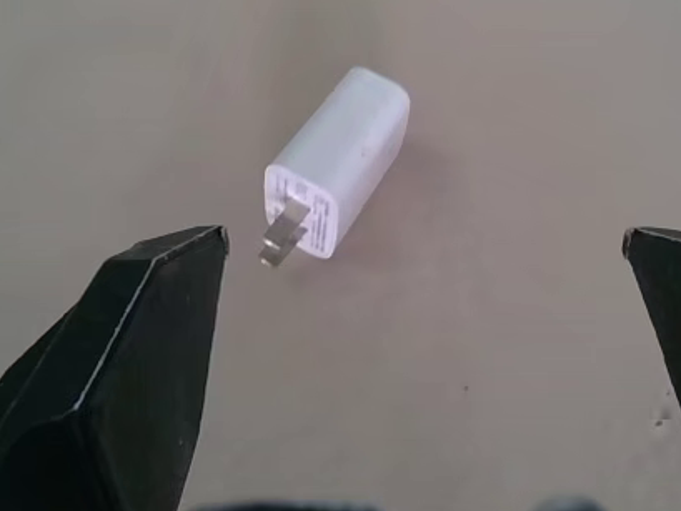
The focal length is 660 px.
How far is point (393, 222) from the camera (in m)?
0.23
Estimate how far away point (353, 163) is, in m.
0.19
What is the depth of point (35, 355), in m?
0.06
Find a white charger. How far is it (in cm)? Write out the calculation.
Pixel: (333, 163)
Edges: (265, 263), (387, 78)
Span in pixels = √((387 - 265)² + (263 - 78)²) = 222 px
Actual span ≈ 6.9 cm
Depth = focal length × actual span / span in pixels = 660 × 6.9 / 222 = 20.5 cm
